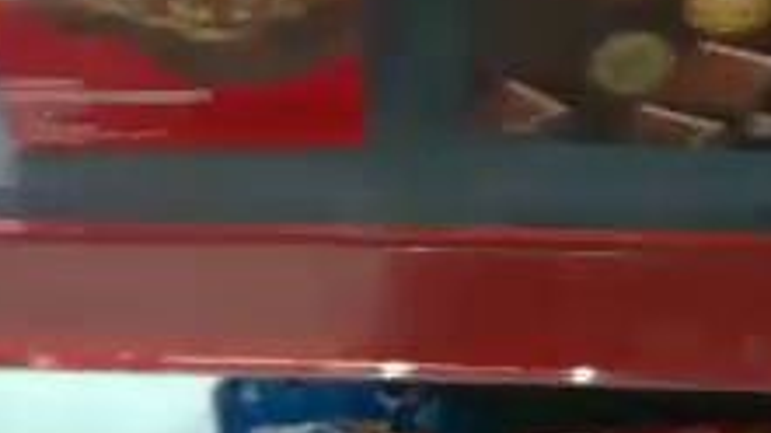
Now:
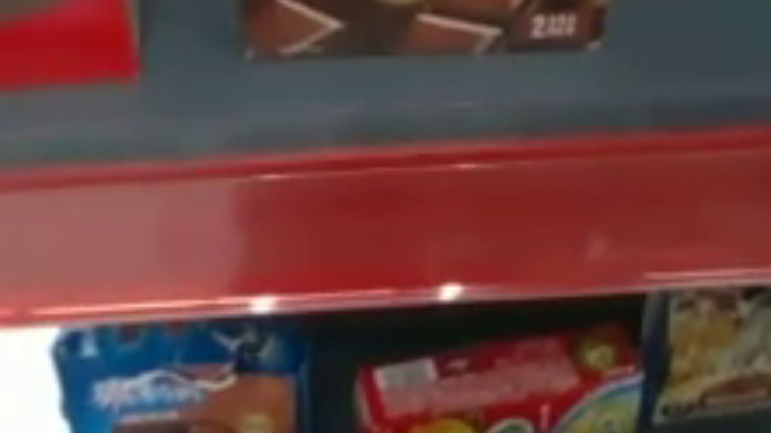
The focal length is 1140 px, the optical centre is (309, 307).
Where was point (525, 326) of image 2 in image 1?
[692, 415]
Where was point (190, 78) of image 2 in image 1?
[410, 149]
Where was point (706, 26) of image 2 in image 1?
out of view
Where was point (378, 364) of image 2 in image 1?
out of view
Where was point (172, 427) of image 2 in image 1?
out of view
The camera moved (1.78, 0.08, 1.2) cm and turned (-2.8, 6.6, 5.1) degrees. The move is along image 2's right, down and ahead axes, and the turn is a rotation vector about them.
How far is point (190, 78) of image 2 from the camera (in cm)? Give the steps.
Match in image 1: (410, 149)
Lens distortion: small
Corrected for the turn = (410, 149) rotated by (2.8, -6.6, -5.1) degrees = (262, 90)
Shift in x = 262 - 190 = 72 px
Pixels from centre = 262 - 309 = -47 px
Depth = (focal length * move right - pixels from centre * move ahead) / shift = (1140 * 1.78 - (-47) * 1.2) / 72 = (2029.2 - (-56.4)) / 72 = 2085.6 / 72 = 29.0 cm
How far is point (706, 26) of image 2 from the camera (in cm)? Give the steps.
Match in image 1: out of view, so can't triangulate
Estimated depth ~ 29.4 cm
